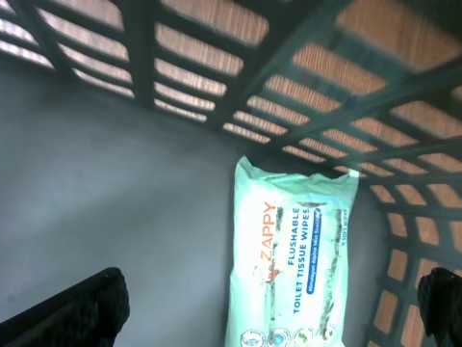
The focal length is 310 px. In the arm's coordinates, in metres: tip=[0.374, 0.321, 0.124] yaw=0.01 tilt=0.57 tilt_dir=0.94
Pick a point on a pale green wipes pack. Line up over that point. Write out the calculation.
Pale green wipes pack: pixel (289, 276)
Going straight down, the gripper lands at: (217, 228)
Offset right in the picture: about 0.035 m
Offset up in the picture: about -0.024 m
Picture right, in the arm's axes = (cos(yaw), sin(yaw)) = (cos(0.01), sin(0.01)) = (1.000, 0.010)
Picture up, in the arm's axes = (-sin(yaw), cos(yaw)) = (-0.010, 1.000)
Move = offset right * picture right + offset up * picture up = 0.035 * (1.000, 0.010) + (-0.024) * (-0.010, 1.000) = (0.035, -0.024) m
Goal = tip + move = (0.374, 0.321) + (0.035, -0.024) = (0.409, 0.297) m
Distance to move = sqrt(0.035^2 + (-0.024)^2) = 0.042 m
Lined up before the move (within 0.02 m)? 0.042 >= 0.02, so no
